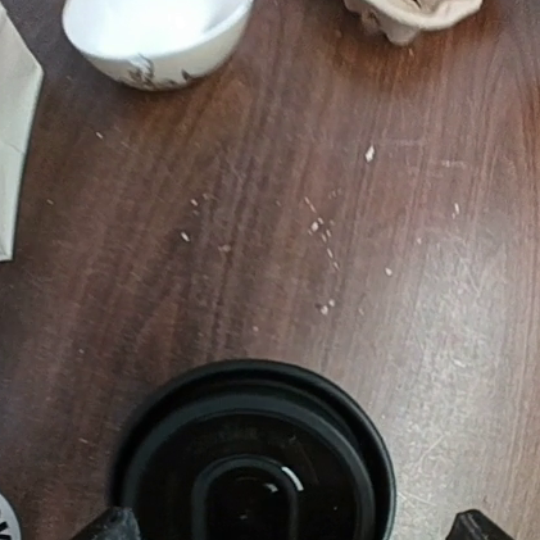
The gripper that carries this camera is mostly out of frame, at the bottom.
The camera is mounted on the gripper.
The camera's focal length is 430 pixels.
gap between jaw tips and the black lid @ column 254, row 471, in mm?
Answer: 23
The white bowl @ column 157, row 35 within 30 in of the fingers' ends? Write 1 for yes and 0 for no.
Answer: 1
